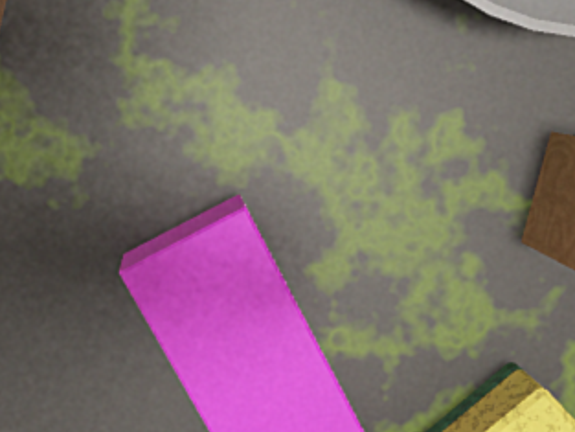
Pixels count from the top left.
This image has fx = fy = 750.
Next, the distance between the block at (x=254, y=372) and the spot at pixel (x=360, y=236). [centimeters] Answer in a sentence.
=> It's about 6.3 cm.
How far do you reckon the spot at pixel (x=392, y=96) is from the spot at pixel (x=539, y=359) (centimeters)? Answer in a sentence.
=> My estimate is 11.4 cm.
What's the distance to the spot at pixel (x=107, y=182) from the camera position (centimeters)? Tell me briefly.
=> Close to 25.9 cm.
Find the depth of the block at (x=254, y=372). [centimeters] Tell me briefly.
=> Roughly 25.4 cm.
For this image, determine the depth of the spot at pixel (x=392, y=96). [centimeters] Answer in a sentence.
=> I'd say 26.7 cm.
How far is the spot at pixel (x=158, y=140) away from the spot at pixel (x=359, y=364) (centimeters)? Tell me briefly.
=> 11.2 cm or so.
Between the spot at pixel (x=107, y=182) and the spot at pixel (x=362, y=124), how far is it (centimeters)? Tell me briefly.
=> 9.2 cm
